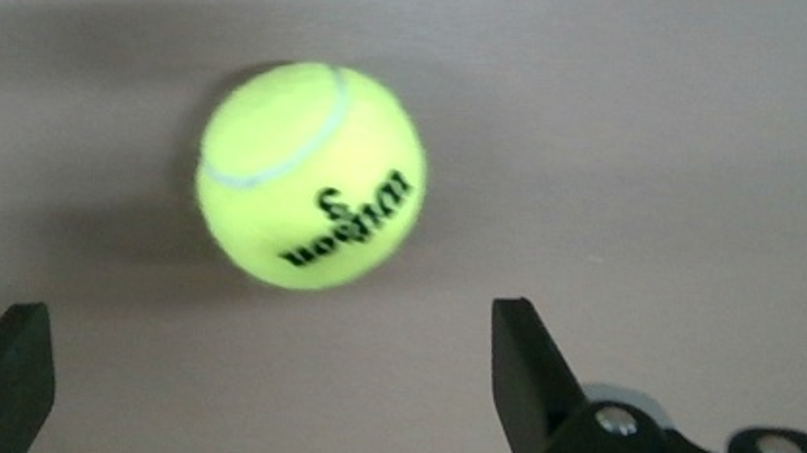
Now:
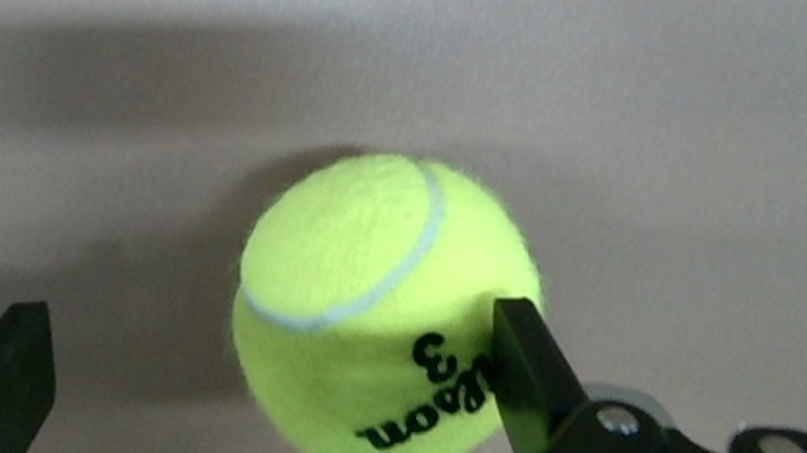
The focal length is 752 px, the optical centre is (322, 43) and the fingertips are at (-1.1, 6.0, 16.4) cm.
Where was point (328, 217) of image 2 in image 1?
[260, 109]
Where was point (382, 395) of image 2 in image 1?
[296, 230]
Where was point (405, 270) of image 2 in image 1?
[316, 145]
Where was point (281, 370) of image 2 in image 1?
[230, 215]
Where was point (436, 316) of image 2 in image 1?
[337, 177]
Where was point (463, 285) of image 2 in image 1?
[360, 157]
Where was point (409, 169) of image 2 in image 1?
[325, 74]
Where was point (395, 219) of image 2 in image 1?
[311, 110]
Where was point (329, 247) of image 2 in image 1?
[261, 129]
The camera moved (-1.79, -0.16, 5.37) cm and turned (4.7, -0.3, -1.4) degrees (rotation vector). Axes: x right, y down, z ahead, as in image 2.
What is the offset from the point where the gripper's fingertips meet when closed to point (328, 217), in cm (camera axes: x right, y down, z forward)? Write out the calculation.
Same point in image 1: (260, 109)
Lens distortion: small
With the camera's turn undone = (260, 109) rotated by (-4.7, 0.3, 1.4) degrees = (261, 170)
Parallax in x = 261 − 328 = -67 px
Pixels from centre = 261 − 322 = -61 px
Depth = (focal length × move right − pixels from centre × move ahead) / parallax = (752 × (-1.79) − (-61) × 5.37) / (-67) = (-1346.08 − (-327.57)) / (-67) = -1018.51 / (-67) = 15.2 cm
Right of the camera = (x − centre x) × depth / focal length = (328 − 322) × 15.2 / 752 = 0.1 cm
Down from the camera = (y − centre y) × depth / focal length = (217 − 43) × 15.2 / 752 = 3.5 cm
Offset = (right, down, depth) − fingertips = (0.1, 3.5, 15.2) − (-1.1, 6.0, 16.4) = (1.2, -2.5, -1.2) cm
Between the fingers? no
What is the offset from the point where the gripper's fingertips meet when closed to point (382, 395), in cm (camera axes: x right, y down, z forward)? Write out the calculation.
Same point in image 1: (296, 230)
Lens distortion: small
With the camera's turn undone = (296, 230) rotated by (-4.7, 0.3, 1.4) degrees = (294, 296)
Parallax in y = 296 − 395 = -99 px
Pixels from centre = 296 − 43 = 253 px
Depth = (focal length × move down − pixels from centre × move ahead) / parallax = (752 × (-0.16) − 253 × 5.37) / (-99) = (-120.32 − 1358.61) / (-99) = -1478.93 / (-99) = 14.9 cm
Right of the camera = (x − centre x) × depth / focal length = (382 − 322) × 14.9 / 752 = 1.2 cm
Down from the camera = (y − centre y) × depth / focal length = (395 − 43) × 14.9 / 752 = 7.0 cm
Offset = (right, down, depth) − fingertips = (1.2, 7.0, 14.9) − (-1.1, 6.0, 16.4) = (2.3, 1.0, -1.5) cm
Between the fingers? maybe
